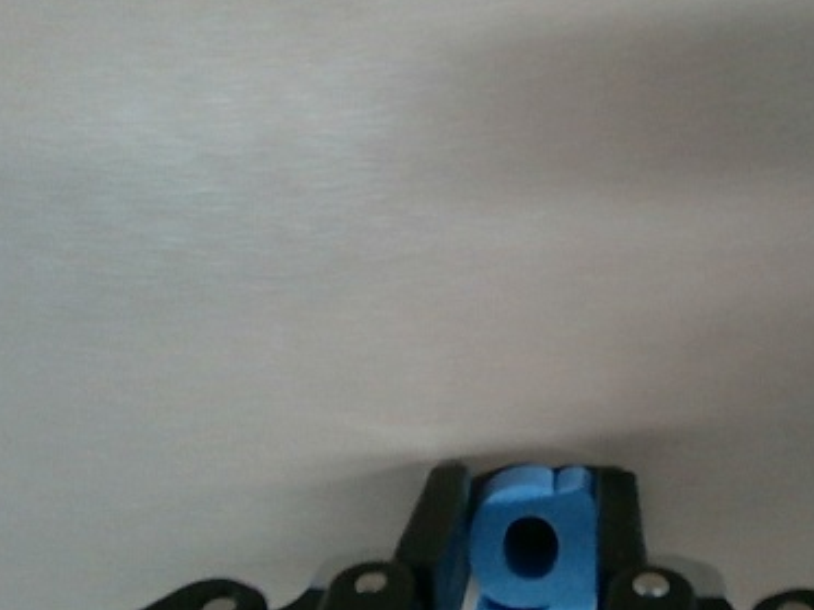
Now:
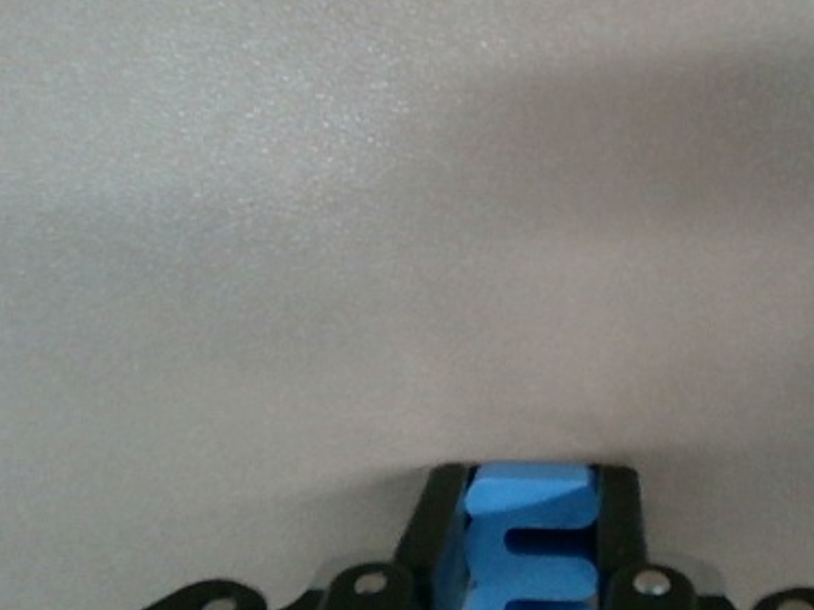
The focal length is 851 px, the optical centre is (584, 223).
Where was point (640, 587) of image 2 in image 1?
on the gripper
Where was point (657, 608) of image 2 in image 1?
on the gripper
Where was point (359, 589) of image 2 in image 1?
on the gripper
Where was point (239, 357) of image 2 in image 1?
out of view
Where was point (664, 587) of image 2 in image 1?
on the gripper
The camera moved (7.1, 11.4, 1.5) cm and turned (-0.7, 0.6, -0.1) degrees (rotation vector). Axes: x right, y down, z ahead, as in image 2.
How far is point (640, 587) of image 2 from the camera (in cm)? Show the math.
Match in image 1: it moves with the camera, so can't triangulate
Depth ~ 11.7 cm
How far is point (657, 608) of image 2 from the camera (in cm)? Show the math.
Match in image 1: it moves with the camera, so can't triangulate
Depth ~ 11.2 cm
